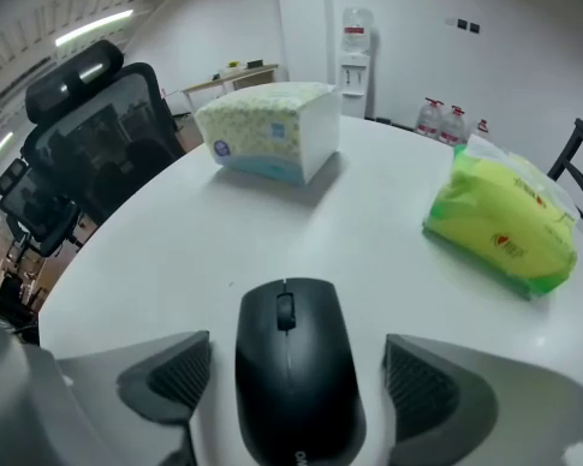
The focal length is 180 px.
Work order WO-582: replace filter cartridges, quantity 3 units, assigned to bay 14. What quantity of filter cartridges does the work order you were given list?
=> The work order lists 3 units of filter cartridges.
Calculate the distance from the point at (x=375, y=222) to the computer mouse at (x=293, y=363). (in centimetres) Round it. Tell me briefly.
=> Roughly 12 centimetres.
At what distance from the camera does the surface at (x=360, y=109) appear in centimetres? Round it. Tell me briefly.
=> The camera is 166 centimetres from the surface at (x=360, y=109).
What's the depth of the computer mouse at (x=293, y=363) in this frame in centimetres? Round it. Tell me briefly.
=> The depth is 8 centimetres.
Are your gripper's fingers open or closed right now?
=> My gripper's fingers are open, with a gap between them.
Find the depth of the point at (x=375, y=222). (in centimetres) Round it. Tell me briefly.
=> 14 centimetres from the camera.
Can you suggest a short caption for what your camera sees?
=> Gripper reaching toward a tabletop mouse
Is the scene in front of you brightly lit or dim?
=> The scene is brightly lit, with ceiling lights on in the room.
